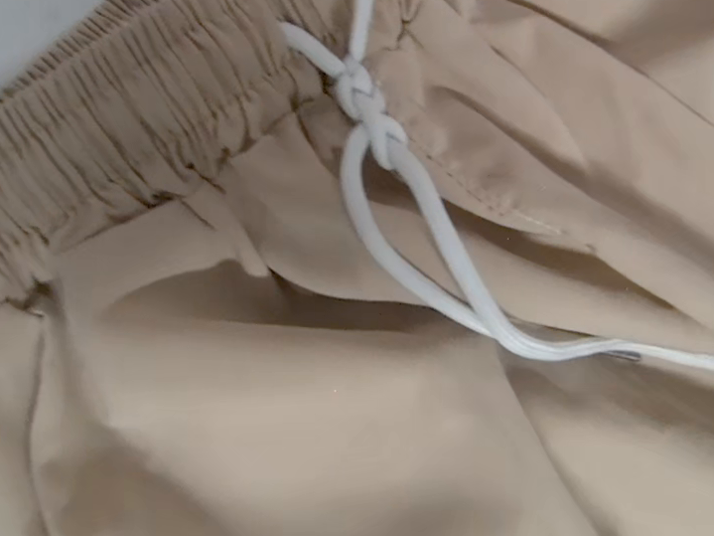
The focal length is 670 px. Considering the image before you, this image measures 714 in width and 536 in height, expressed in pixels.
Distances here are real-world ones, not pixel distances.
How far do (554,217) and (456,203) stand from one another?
0.029 meters

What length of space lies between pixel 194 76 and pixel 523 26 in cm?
10.7

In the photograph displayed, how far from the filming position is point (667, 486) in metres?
0.213

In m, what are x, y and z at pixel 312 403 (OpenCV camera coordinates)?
(-0.012, 0.032, 0.175)

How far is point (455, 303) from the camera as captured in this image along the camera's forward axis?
7.11 inches

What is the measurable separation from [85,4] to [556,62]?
0.483 feet

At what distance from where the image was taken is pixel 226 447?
0.171 meters

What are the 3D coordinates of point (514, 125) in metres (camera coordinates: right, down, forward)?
(0.049, -0.042, 0.209)

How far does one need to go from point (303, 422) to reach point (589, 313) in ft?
0.291

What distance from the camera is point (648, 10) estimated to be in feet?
0.750

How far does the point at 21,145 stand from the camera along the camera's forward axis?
0.542 feet

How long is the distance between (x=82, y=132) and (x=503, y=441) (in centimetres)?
13.6

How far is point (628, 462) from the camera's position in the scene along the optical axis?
21.0 centimetres

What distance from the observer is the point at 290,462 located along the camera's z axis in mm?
175

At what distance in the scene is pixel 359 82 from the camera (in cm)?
18.5

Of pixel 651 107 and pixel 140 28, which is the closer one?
pixel 140 28

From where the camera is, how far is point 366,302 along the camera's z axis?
0.188 metres

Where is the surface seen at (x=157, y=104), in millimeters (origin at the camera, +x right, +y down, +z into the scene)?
(-53, -40, 173)

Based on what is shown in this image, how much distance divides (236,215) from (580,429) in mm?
119
